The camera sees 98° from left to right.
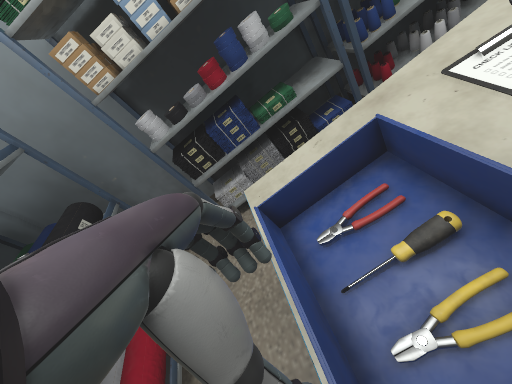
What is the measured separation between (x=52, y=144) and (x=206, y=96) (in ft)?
3.966

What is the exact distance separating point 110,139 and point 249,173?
1082mm

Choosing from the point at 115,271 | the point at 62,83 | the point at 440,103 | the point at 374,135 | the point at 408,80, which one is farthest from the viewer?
the point at 62,83

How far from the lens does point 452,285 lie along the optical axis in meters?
0.304

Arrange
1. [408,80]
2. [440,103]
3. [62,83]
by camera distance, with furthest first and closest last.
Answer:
[62,83], [408,80], [440,103]

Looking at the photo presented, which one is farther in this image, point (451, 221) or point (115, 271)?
point (451, 221)

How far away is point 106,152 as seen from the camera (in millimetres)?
1749

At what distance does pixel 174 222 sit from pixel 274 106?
152.9 cm

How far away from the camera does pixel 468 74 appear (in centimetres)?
48.5

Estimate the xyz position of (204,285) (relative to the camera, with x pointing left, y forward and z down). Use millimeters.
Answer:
(18, 80, 33)

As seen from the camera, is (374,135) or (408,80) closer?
(374,135)

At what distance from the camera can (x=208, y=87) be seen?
1.502 m

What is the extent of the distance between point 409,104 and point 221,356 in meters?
0.650

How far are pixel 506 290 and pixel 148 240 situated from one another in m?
0.406

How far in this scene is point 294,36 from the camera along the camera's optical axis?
1.651m

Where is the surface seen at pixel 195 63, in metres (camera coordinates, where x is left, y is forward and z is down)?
(0.424, 1.580, -0.901)

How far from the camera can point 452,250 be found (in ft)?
1.069

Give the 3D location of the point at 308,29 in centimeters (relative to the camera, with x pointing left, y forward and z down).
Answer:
(-38.4, 165.1, -119.0)

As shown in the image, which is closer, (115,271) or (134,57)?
(115,271)

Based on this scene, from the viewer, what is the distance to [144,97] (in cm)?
161.2

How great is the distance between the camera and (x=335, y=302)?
1.229ft

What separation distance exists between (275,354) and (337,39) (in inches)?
69.32

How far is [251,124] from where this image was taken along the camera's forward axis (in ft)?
4.987
